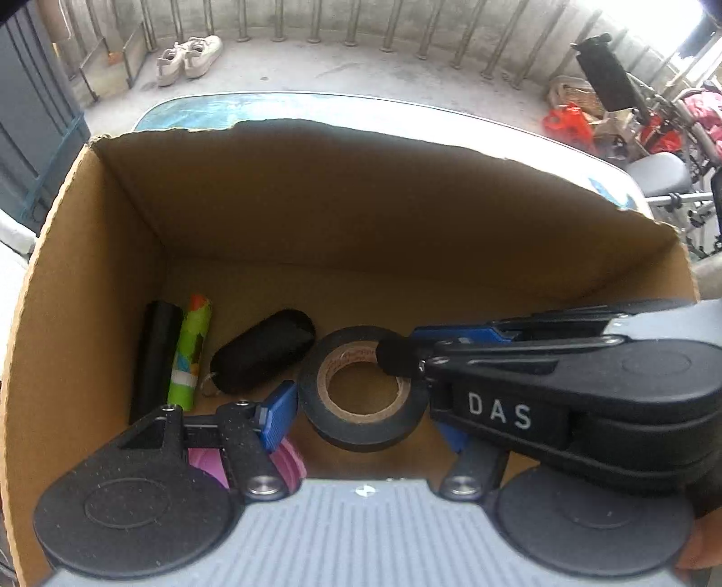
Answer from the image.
Q: How far is the point at column 342, row 272 from me, looking through this camera (cm)?
A: The point at column 342, row 272 appears at a camera distance of 21.3 cm.
Q: How far from the camera would you say the point at column 471, row 71 is (cm)?
A: The point at column 471, row 71 has a depth from the camera of 111.3 cm.
Q: Find the distance between the point at column 437, row 279 and the camera. (Unit: cm)
A: The camera is separated from the point at column 437, row 279 by 21.8 cm.
Q: how far between the point at column 500, row 273 and the point at column 471, row 71
(Unit: cm)
A: The 3D distance between the point at column 500, row 273 and the point at column 471, row 71 comes to 138.0 cm.
Q: Does the point at column 369, row 30 or the point at column 148, row 507 sit farther from the camera?
A: Comparing how far the point at column 369, row 30 and the point at column 148, row 507 are from the camera, the farther is the point at column 369, row 30.
